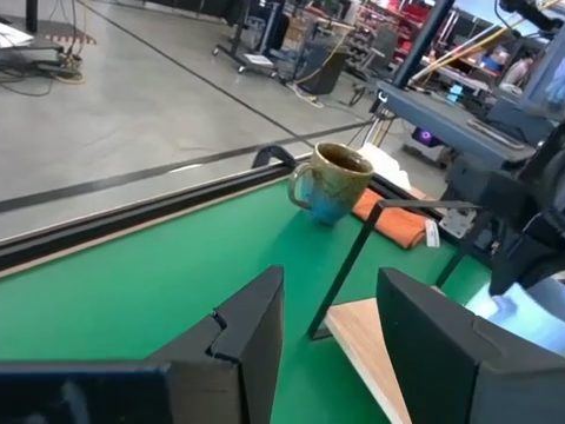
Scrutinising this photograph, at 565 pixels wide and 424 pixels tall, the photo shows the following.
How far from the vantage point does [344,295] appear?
51.2 cm

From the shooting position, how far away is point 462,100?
1.346 m

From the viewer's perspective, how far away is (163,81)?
3407 millimetres

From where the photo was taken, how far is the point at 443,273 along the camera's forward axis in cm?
61.7

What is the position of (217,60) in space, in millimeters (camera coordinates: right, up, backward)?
(-769, 1790, -4554)

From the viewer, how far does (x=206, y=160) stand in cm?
250.7

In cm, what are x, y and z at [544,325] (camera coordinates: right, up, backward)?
(20.9, -9.1, -29.2)

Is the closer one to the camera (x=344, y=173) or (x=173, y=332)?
(x=173, y=332)

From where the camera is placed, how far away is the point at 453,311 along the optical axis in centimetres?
7.5

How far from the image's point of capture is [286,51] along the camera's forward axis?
196.72 inches

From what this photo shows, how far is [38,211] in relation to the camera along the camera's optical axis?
1.671 meters

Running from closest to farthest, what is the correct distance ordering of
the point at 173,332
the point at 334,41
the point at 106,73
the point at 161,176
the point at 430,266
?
the point at 173,332
the point at 430,266
the point at 161,176
the point at 106,73
the point at 334,41

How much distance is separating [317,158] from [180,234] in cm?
22.8

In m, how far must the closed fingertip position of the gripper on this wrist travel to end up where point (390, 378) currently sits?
0.290

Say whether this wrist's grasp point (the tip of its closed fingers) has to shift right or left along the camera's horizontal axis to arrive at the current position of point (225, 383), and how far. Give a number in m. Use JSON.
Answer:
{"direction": "left", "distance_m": 0.022}

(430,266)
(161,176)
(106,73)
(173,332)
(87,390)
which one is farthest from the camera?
(106,73)

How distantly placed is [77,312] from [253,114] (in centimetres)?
327.4

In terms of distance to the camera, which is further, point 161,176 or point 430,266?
point 161,176

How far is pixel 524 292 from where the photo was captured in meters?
0.303

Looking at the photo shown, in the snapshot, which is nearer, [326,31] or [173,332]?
[173,332]

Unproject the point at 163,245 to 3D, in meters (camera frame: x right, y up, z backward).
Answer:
(-0.147, -0.042, -0.477)

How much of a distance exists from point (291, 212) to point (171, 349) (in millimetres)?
571

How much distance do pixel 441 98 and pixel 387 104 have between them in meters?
0.264

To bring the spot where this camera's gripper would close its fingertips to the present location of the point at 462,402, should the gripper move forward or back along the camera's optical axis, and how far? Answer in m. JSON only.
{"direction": "back", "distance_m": 0.048}

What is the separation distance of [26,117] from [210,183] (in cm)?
219.7

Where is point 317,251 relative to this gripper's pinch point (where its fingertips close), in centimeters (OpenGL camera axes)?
(3.8, -3.8, -45.8)

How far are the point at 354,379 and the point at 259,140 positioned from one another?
2.789m
